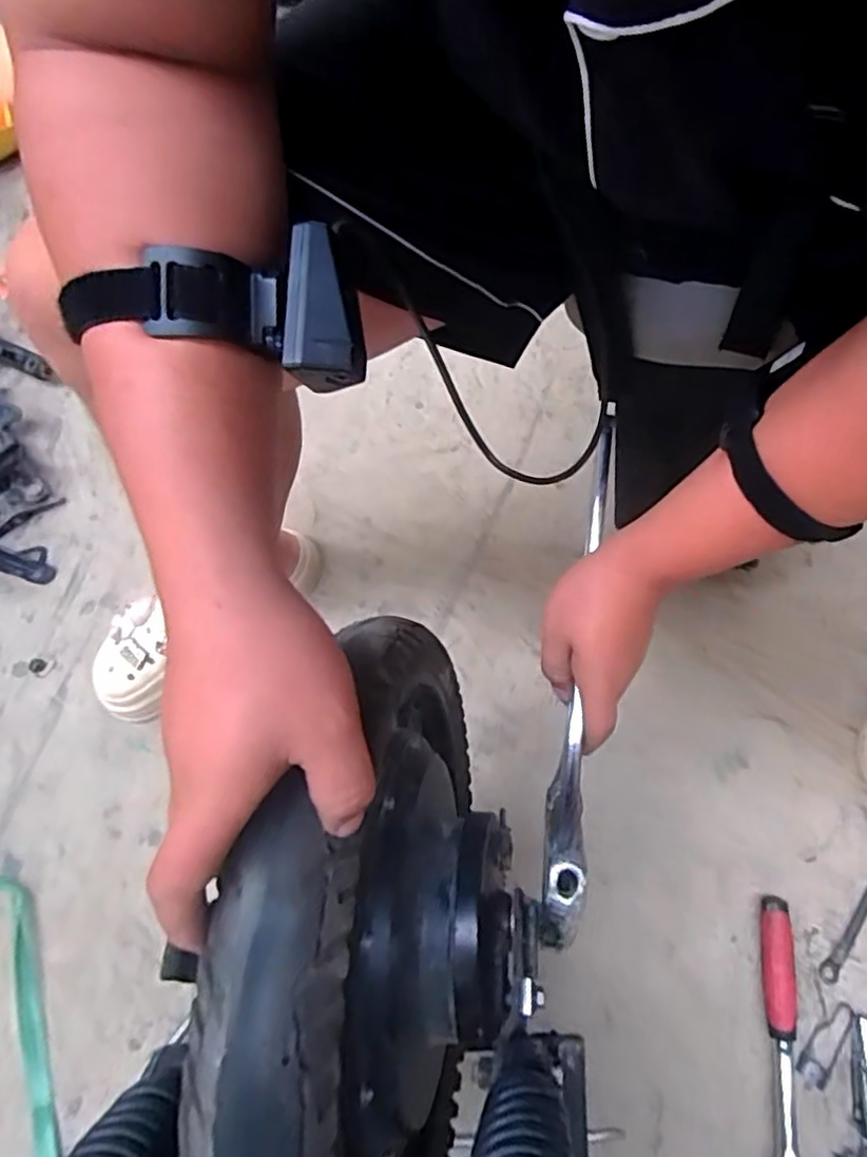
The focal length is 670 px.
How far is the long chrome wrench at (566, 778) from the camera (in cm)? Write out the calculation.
Edge pixels: (601, 428), (570, 941)
True span across the line of sight ≈ 35.1 cm
Span in pixels = √((601 - 570)² + (941 - 428)²) = 514 px
Depth = focal length · true span / span in pixels = 670 · 35.1 / 514 = 45.8 cm
